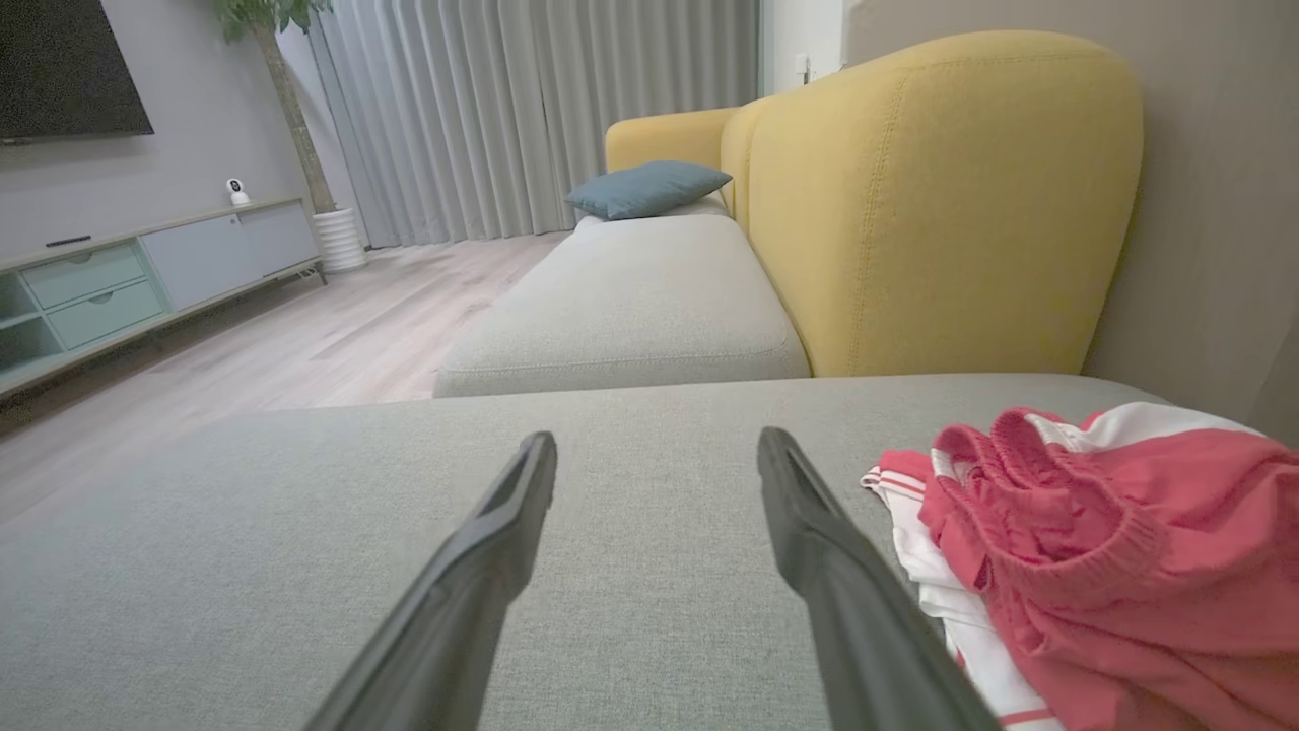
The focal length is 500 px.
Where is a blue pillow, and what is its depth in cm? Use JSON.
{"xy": [642, 191], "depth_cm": 167.7}
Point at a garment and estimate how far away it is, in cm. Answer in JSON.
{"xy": [1111, 524], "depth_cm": 19.4}
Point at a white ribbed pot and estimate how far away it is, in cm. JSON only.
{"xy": [336, 224], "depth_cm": 307.7}
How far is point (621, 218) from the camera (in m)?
1.656
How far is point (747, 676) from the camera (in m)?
0.236
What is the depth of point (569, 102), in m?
3.378
